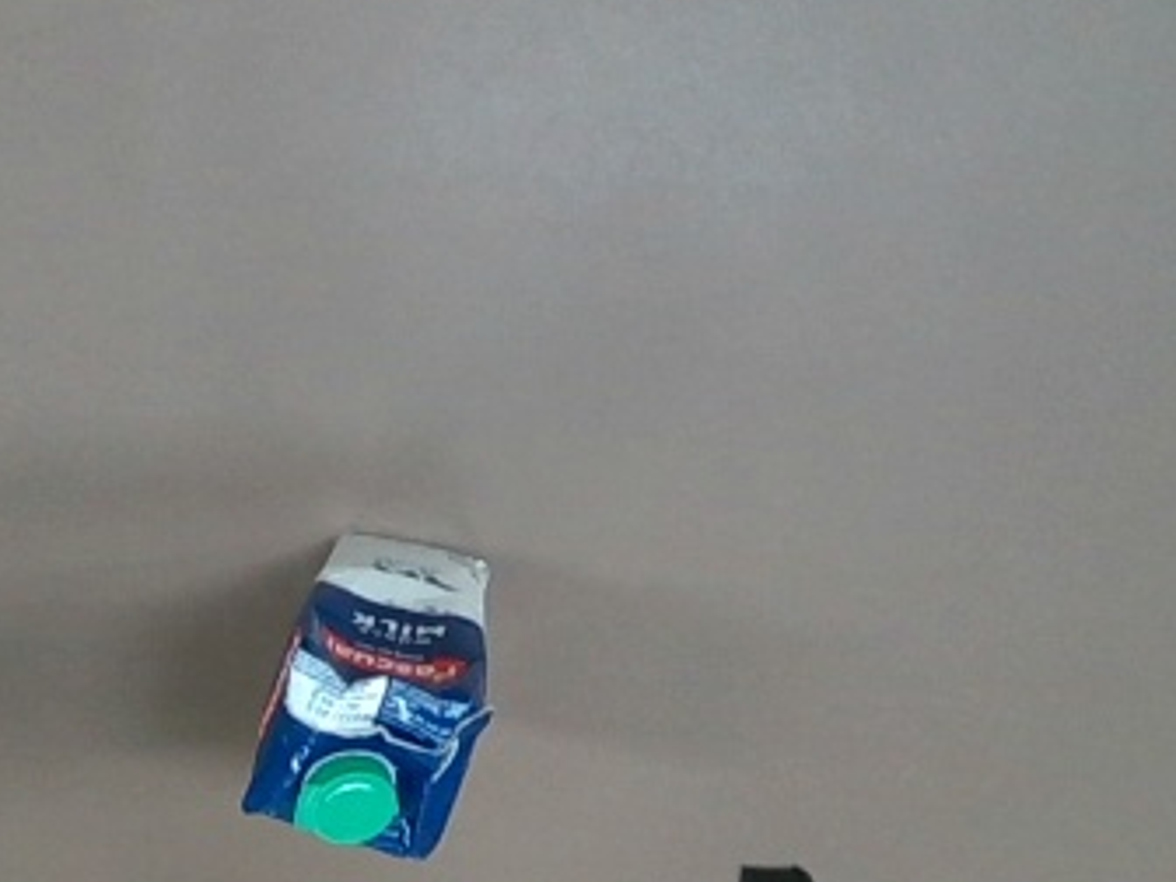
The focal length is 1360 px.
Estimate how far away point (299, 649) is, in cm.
48.4
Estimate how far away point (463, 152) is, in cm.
63.1
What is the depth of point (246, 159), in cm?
63.1
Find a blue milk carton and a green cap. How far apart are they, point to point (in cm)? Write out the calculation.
Blue milk carton: pixel (376, 719), depth ≈ 45.8 cm
Green cap: pixel (344, 799), depth ≈ 45.6 cm
Offset in the image plane ≈ 2.9 cm
Depth offset = 45.8 − 45.6 = 0.2 cm
Total distance = √(offset in the image plane² + depth offset²) = √(2.9² + 0.2²) = 2.9 cm
